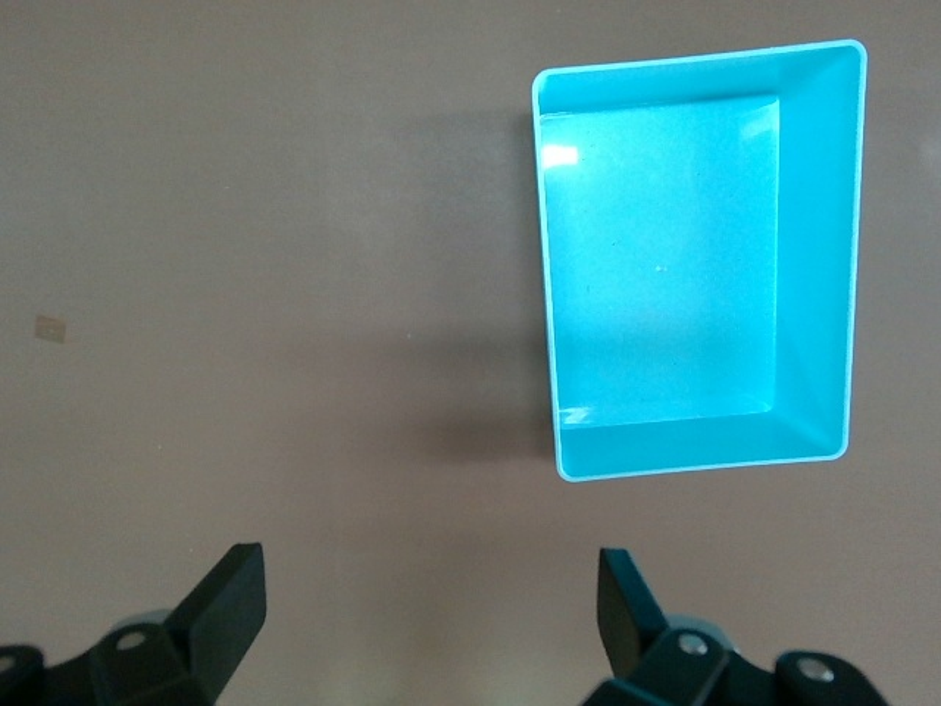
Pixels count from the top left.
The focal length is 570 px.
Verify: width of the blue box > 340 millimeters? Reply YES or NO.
NO
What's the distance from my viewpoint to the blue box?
515 millimeters
